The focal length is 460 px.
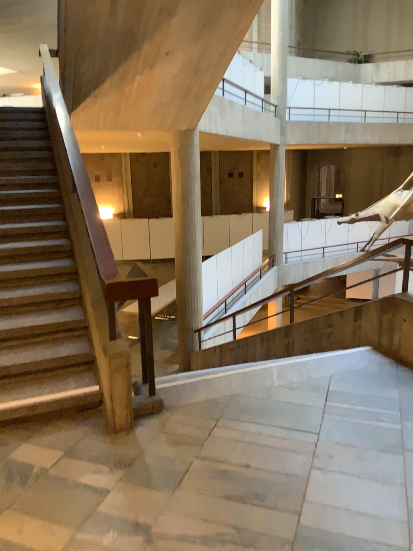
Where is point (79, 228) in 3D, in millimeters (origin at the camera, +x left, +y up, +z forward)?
(944, 309, 3428)

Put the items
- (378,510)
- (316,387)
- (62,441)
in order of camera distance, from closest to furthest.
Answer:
1. (378,510)
2. (62,441)
3. (316,387)

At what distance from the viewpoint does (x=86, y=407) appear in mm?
3035

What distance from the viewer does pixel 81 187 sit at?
12.0ft

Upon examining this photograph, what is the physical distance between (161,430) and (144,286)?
883 mm

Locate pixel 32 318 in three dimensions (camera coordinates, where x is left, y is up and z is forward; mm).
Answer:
(1370, -388, 3615)

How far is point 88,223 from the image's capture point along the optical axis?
341 centimetres

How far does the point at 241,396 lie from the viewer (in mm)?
3152

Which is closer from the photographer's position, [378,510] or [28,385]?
[378,510]

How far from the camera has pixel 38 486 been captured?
2.32 m

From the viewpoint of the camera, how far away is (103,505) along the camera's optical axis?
216 centimetres

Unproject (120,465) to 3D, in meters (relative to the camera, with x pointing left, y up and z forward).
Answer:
(0.46, -1.05, 2.45)

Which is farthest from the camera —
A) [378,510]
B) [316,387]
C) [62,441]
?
[316,387]

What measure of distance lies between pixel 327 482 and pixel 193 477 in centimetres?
66

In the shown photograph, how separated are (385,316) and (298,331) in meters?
1.26

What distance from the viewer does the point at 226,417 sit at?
2887 millimetres

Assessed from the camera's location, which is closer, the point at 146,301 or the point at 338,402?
the point at 146,301

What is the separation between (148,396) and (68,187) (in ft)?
5.83

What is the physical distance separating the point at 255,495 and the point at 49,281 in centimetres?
247

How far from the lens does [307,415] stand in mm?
2869

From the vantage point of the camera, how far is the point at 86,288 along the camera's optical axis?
10.8 feet

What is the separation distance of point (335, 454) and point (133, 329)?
1.80m

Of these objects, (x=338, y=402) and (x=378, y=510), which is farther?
(x=338, y=402)
